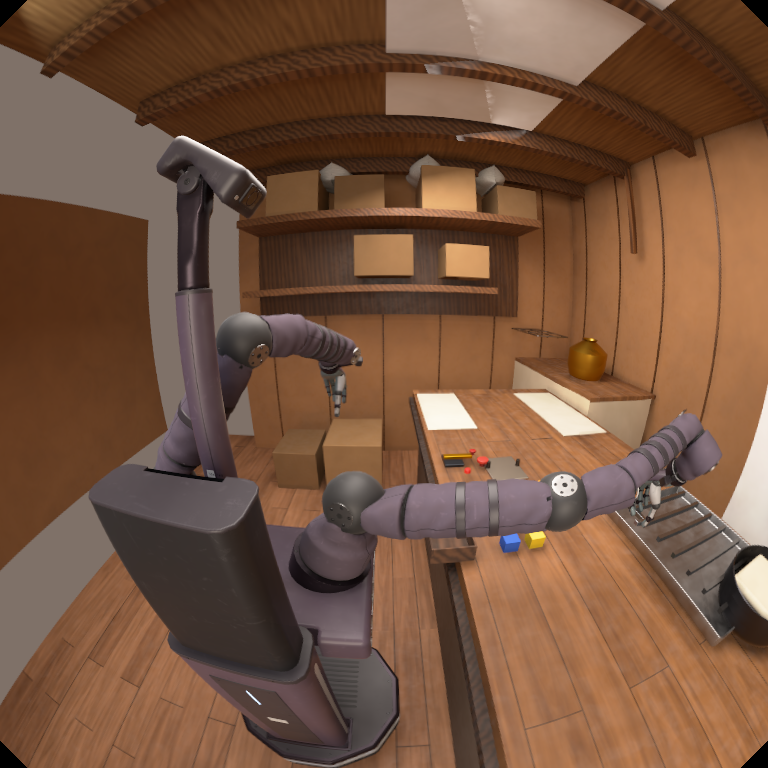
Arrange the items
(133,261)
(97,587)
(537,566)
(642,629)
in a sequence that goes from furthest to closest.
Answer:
(133,261), (97,587), (537,566), (642,629)

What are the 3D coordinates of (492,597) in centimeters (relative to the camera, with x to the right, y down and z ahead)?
(25.8, 50.7, 60.1)

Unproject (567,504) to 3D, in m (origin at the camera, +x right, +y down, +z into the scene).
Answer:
(0.269, 0.177, 0.386)

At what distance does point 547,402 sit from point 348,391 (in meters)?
1.783

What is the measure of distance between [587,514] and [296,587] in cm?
53.8

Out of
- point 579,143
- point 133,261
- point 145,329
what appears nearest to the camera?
point 579,143

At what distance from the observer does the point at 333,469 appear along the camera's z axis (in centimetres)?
239.8

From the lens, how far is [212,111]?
1130mm

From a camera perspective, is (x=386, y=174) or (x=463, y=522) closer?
(x=463, y=522)

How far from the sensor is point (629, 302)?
73.64 inches

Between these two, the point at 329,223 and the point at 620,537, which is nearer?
the point at 620,537

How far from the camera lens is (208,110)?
1108 millimetres

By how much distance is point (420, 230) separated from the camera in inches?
99.96

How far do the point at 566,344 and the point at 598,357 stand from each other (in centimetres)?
102.6

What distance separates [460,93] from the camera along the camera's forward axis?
1.094 meters

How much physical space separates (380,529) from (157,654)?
1.607 m

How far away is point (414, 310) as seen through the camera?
2.736m

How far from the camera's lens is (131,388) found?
9.073 ft

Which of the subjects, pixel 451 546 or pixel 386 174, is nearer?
pixel 451 546

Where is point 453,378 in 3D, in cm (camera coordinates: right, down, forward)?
(65.9, -5.2, 294.5)

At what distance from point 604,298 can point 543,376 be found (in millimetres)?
939

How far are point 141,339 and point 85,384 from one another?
1.013 meters

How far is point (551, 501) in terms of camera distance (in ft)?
1.304
